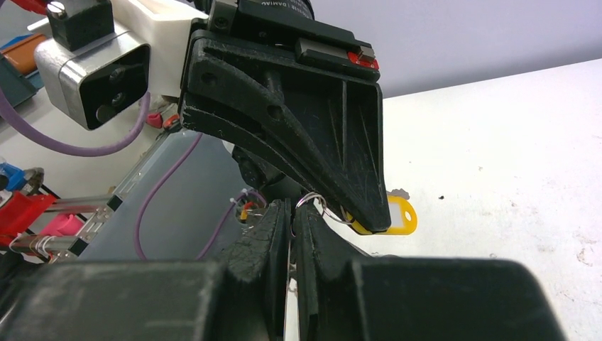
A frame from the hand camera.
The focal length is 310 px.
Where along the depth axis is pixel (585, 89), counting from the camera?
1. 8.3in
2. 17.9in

2

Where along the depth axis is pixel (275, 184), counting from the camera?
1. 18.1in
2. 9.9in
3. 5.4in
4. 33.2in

1

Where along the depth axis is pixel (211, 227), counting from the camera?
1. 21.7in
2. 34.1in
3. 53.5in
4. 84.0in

1

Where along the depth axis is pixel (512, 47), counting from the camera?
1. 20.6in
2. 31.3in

1

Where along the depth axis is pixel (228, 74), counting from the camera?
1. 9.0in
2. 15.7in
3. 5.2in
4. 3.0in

3

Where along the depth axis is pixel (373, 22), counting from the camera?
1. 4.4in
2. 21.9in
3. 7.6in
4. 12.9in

2

